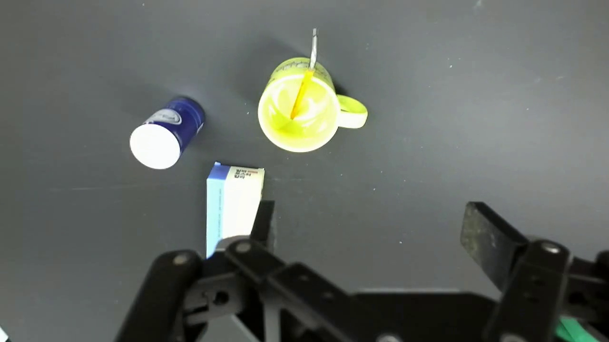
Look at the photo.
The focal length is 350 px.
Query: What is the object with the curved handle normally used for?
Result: Holding drinks
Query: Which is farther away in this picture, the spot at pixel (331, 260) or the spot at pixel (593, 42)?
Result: The spot at pixel (331, 260).
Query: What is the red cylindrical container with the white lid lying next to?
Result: The container is blue, not red.
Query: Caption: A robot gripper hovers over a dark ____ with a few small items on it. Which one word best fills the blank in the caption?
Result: Surface
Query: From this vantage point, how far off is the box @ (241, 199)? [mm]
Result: Around 473 mm.
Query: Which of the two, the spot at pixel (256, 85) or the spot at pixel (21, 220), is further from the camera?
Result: The spot at pixel (21, 220).
